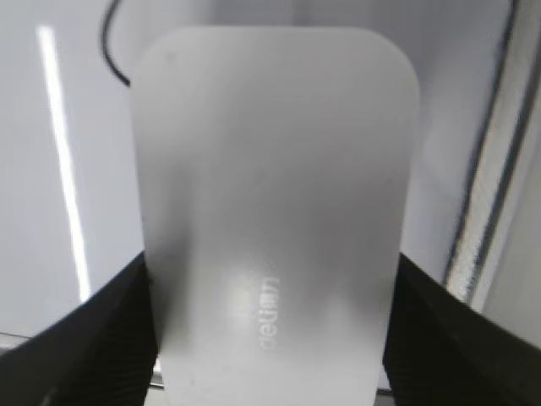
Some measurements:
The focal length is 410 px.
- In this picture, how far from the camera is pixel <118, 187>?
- 18.0 cm
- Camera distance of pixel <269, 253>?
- 9.7 cm
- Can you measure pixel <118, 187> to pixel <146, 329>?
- 9.4 cm
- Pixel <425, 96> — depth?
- 14.3 cm
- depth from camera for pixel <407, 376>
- 9.3 cm
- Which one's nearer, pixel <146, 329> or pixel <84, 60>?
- Pixel <146, 329>
